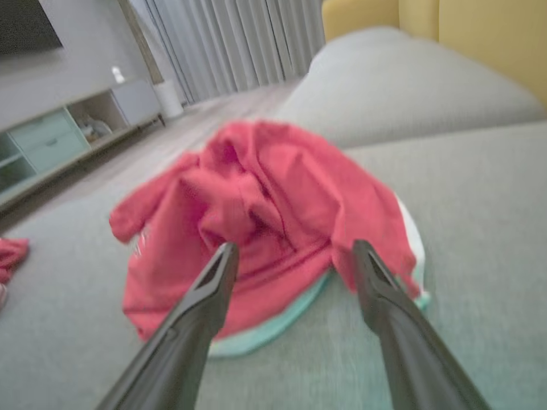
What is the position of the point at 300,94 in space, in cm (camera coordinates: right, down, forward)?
(7.7, -30.8, 80.7)

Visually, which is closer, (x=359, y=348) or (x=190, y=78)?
(x=359, y=348)

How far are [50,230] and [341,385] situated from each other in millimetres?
462

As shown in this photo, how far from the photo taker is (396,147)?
352 millimetres

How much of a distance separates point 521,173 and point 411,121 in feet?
0.923

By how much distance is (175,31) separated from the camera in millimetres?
3497

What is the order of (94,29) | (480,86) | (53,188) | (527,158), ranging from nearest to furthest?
(527,158)
(480,86)
(53,188)
(94,29)

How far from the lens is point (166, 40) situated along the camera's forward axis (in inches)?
140.68

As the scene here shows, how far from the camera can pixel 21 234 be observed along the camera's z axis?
1.455 ft

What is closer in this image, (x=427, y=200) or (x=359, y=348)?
(x=359, y=348)

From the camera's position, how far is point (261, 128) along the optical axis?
21.2 cm

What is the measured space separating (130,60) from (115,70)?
470 millimetres

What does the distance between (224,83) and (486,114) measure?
11.885ft

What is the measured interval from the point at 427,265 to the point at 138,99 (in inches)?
116.90

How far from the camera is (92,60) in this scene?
2.695 meters

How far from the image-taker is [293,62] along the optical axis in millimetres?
3351

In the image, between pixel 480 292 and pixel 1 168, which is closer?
pixel 480 292

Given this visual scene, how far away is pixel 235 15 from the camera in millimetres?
3255

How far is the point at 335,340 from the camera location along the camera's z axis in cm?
15.4

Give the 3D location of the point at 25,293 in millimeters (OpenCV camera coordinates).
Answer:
(-253, 90, 288)

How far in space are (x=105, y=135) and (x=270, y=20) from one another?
2.100 meters

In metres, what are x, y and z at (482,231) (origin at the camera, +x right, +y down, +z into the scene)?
(0.152, 0.019, 0.192)

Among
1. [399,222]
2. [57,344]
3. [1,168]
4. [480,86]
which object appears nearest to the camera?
[399,222]
